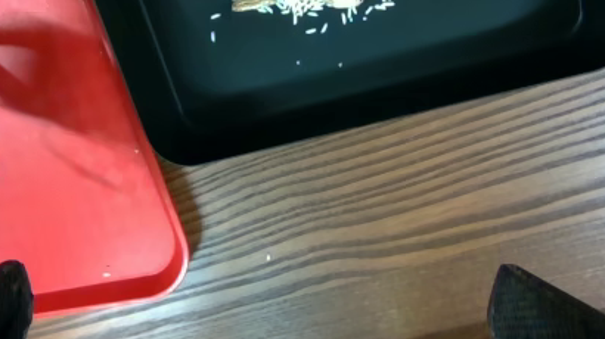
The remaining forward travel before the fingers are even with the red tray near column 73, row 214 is 23 cm.
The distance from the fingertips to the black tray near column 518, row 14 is 25 cm.
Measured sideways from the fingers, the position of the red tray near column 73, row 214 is 15 cm left.
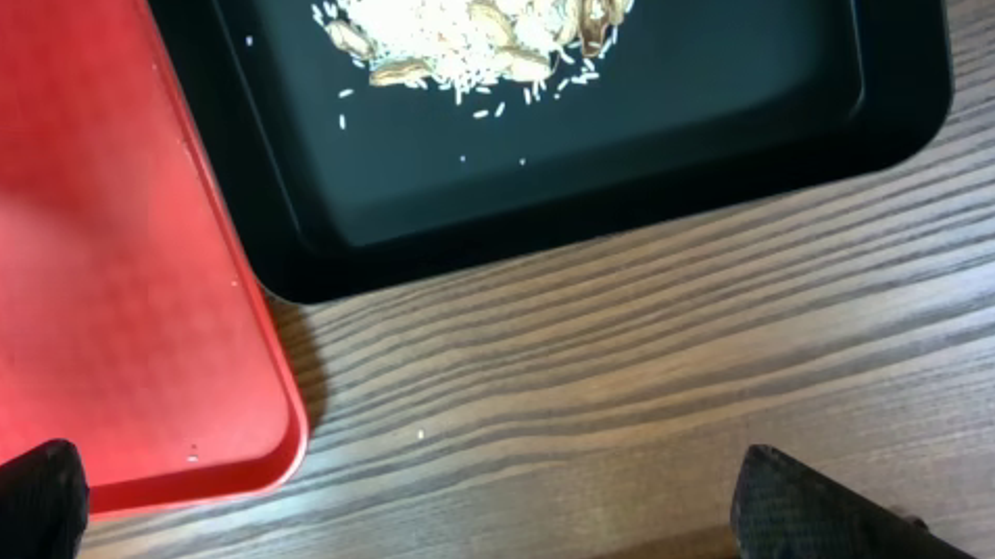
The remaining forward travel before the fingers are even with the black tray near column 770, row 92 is 20 cm.
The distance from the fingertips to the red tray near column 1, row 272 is 35 cm.
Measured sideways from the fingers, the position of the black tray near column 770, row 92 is 14 cm right.
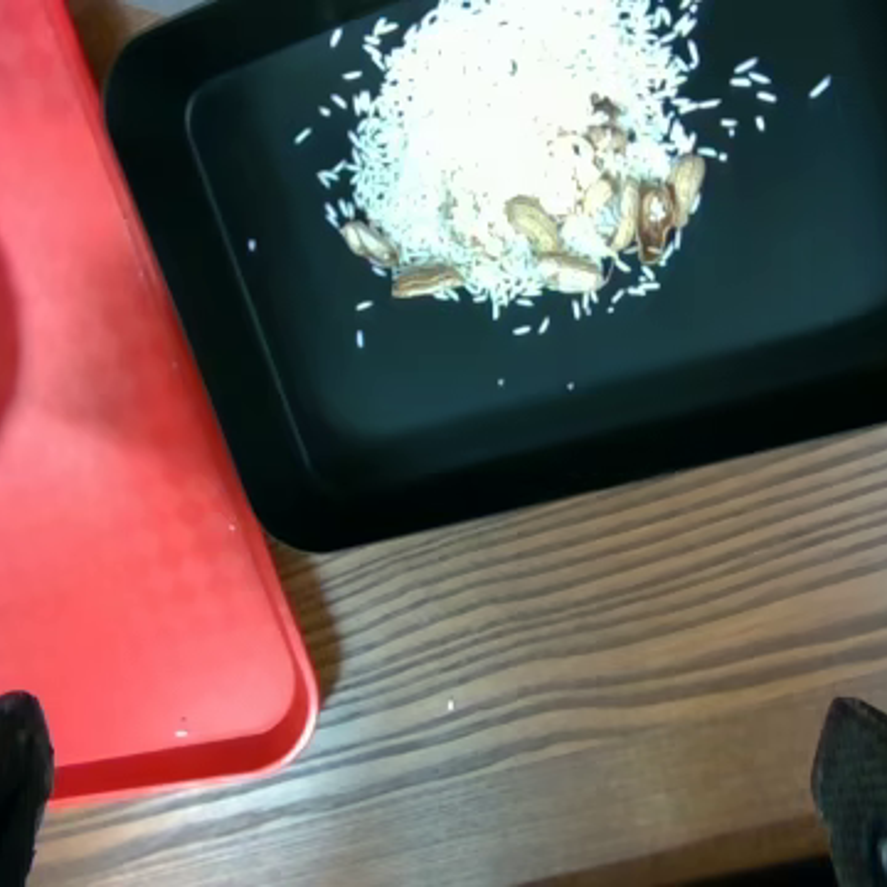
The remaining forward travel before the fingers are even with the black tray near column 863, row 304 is 20 cm.
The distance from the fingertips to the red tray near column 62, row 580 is 32 cm.
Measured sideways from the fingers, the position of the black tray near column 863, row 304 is 15 cm right.
